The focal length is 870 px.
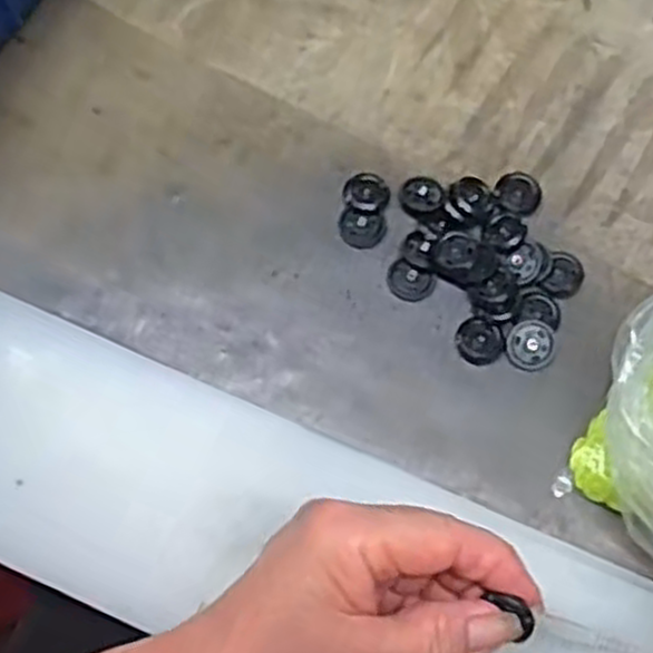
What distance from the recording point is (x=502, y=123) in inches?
15.52

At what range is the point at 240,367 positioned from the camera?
36.2cm

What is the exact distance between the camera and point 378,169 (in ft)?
1.27

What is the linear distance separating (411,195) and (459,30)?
0.293ft

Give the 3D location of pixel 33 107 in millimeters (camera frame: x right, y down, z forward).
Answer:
(-126, -95, 400)

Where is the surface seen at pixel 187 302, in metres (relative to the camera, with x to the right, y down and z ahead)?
(-0.057, -0.010, 0.372)

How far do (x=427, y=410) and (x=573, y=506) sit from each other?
0.07m

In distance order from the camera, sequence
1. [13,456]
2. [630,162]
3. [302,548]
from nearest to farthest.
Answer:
[302,548], [13,456], [630,162]

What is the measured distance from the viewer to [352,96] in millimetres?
401

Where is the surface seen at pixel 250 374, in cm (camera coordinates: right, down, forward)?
(-3.1, 2.0, 36.1)

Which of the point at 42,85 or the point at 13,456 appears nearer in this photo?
the point at 13,456

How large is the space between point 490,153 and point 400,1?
86mm

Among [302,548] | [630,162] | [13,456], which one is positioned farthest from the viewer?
[630,162]

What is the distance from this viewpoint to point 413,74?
40.4cm

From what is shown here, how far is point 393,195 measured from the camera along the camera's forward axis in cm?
38.3

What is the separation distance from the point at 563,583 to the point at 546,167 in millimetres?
181

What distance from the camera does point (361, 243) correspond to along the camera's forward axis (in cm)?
37.7

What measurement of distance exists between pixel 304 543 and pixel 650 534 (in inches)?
5.33

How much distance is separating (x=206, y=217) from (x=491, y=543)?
0.633 feet

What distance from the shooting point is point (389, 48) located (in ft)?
1.34

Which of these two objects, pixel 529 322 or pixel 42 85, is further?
pixel 42 85

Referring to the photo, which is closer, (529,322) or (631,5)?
(529,322)

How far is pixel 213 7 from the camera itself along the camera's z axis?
1.373 ft
